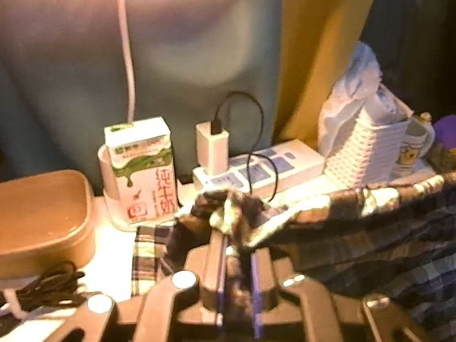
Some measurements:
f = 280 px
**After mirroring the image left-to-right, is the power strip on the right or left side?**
left

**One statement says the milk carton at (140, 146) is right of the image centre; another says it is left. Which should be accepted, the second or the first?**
the second

